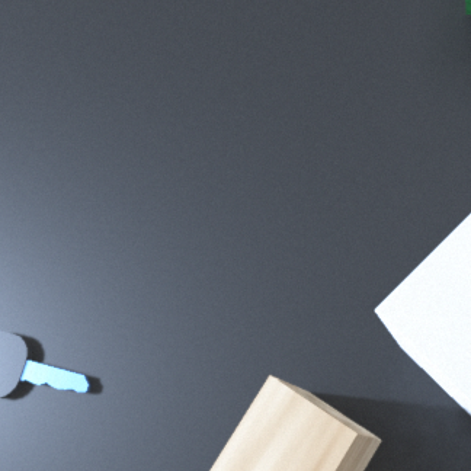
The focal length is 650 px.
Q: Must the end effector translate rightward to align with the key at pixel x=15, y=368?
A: No
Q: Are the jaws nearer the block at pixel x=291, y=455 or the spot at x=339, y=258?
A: The block at pixel x=291, y=455
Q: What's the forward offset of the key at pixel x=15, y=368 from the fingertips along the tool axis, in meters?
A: About 0.148 m
